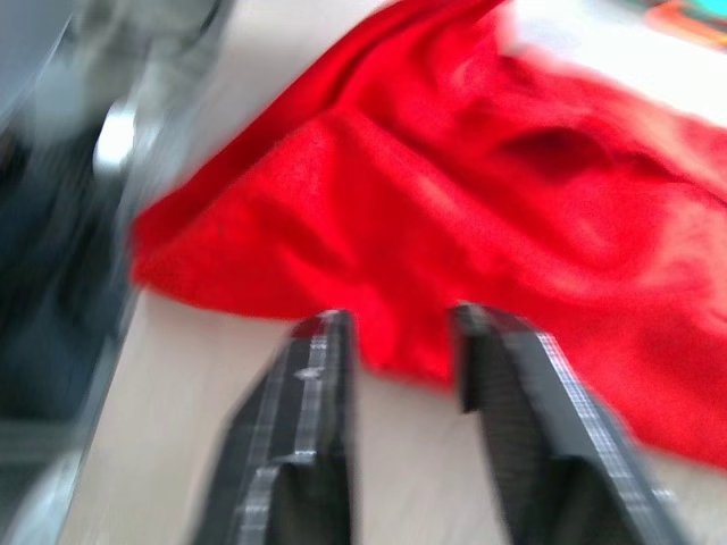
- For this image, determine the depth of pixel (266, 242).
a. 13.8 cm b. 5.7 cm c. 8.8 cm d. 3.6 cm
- a
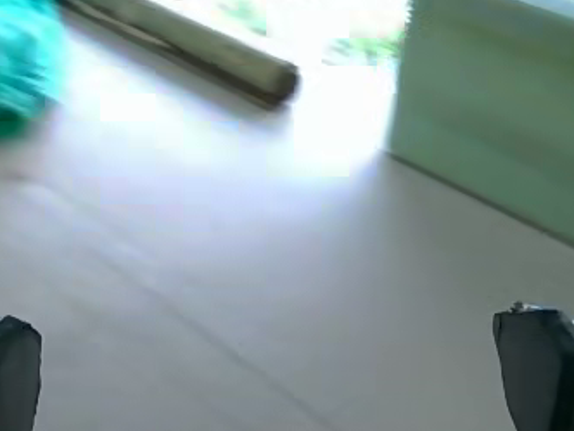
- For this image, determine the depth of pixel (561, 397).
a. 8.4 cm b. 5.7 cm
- a
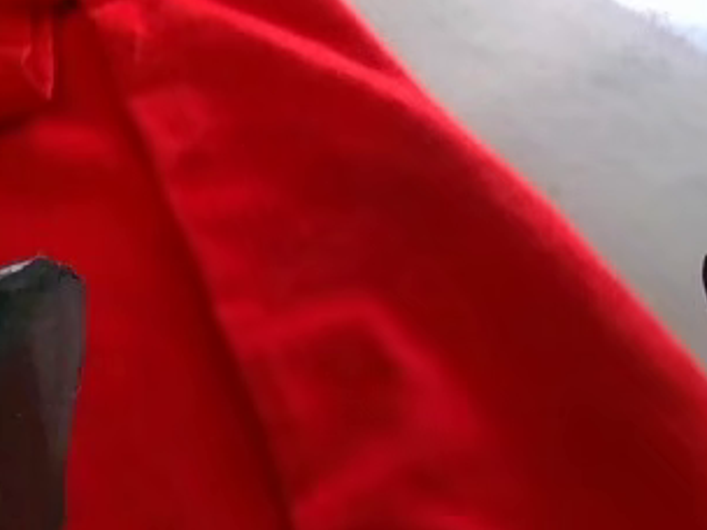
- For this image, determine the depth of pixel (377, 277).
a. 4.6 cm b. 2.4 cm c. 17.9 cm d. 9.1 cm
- c
